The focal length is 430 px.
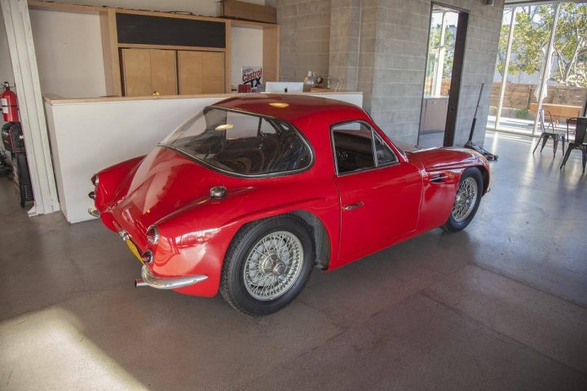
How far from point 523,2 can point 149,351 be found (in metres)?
11.6

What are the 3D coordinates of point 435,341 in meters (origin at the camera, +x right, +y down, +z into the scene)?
(0.84, 0.87, 2.53)

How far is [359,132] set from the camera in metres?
3.58

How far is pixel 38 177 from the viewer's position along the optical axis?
434 centimetres

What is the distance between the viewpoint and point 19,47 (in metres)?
3.94

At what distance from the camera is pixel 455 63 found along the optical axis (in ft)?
27.1

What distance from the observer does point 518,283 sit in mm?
3246

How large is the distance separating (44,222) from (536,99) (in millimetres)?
11368

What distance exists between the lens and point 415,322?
106 inches

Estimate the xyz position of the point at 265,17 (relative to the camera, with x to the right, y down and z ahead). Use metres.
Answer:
(-0.52, -3.28, 7.85)

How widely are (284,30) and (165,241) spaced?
667 cm

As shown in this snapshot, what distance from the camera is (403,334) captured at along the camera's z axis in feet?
8.50

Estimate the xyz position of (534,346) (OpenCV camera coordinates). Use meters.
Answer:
(1.42, 0.89, 2.52)

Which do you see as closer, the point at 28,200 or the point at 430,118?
the point at 28,200

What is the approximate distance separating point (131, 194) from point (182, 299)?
792mm

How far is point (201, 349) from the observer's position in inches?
95.0

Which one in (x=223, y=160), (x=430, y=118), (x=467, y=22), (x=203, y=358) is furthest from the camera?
(x=430, y=118)

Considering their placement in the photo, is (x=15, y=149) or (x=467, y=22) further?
(x=467, y=22)

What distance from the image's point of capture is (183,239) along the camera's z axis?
227 centimetres

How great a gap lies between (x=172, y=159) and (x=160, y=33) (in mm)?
4484

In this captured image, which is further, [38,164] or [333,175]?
[38,164]

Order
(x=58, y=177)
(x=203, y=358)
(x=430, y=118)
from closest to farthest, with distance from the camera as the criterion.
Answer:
(x=203, y=358)
(x=58, y=177)
(x=430, y=118)

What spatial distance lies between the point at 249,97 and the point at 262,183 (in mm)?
1177
